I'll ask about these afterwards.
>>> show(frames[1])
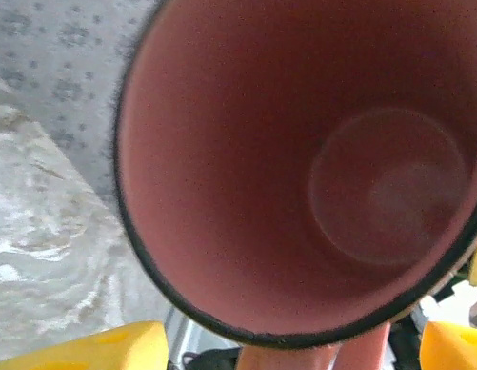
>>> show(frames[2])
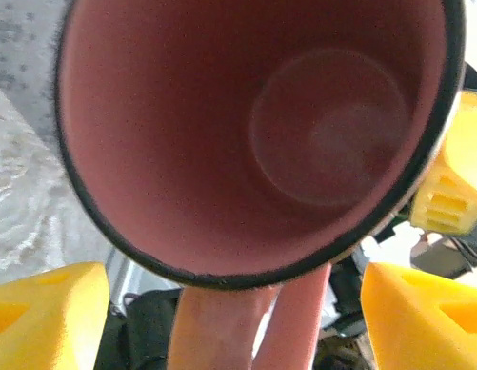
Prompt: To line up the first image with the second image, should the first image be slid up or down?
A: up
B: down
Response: A

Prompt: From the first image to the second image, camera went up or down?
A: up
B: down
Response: B

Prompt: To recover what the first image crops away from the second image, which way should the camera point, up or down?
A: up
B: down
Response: B

